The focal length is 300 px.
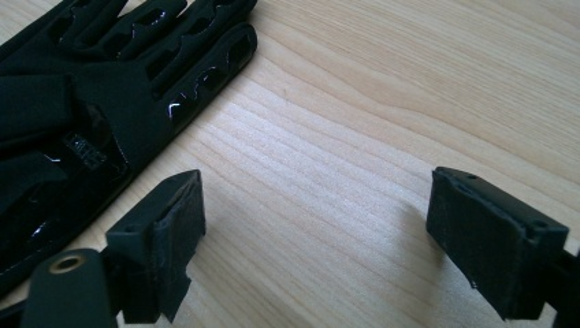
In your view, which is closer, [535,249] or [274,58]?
[535,249]

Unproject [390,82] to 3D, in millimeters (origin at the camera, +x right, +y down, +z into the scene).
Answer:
(47, -38, 138)

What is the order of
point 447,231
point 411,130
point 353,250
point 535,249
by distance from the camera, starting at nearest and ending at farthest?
1. point 535,249
2. point 447,231
3. point 353,250
4. point 411,130

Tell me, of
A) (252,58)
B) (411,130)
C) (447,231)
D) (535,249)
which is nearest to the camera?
(535,249)

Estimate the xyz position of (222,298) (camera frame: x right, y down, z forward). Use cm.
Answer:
(-2.1, 4.3, 9.3)

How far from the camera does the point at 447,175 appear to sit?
0.081 metres

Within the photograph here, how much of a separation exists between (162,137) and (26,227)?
5.3cm

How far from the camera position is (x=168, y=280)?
6.4 centimetres

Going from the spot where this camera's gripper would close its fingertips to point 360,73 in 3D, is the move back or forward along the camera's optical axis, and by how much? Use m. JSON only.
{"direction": "forward", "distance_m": 0.029}

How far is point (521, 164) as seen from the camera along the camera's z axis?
0.116 m

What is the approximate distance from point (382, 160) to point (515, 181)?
0.050 metres

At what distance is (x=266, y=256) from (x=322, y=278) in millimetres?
20

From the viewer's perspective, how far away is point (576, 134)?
12.3cm

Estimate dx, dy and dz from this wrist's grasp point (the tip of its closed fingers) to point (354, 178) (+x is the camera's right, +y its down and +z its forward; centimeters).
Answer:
(1.6, -0.1, 0.1)

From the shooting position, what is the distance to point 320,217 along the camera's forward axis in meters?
0.106

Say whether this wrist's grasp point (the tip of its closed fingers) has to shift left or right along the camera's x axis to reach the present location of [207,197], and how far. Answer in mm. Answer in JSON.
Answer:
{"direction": "left", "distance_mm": 39}

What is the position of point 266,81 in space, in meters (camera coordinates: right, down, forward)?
(-0.011, -0.038, 0.139)

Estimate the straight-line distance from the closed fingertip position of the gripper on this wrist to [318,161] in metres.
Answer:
0.009

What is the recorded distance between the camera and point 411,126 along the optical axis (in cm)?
12.5

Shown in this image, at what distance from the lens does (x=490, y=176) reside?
0.114 metres

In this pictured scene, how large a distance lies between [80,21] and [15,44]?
0.095 feet

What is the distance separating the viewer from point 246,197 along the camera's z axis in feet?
0.361

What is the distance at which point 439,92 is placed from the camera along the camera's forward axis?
5.31 inches

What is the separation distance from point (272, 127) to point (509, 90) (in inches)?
4.31

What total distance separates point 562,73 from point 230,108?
157 millimetres

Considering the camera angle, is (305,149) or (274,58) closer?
(305,149)
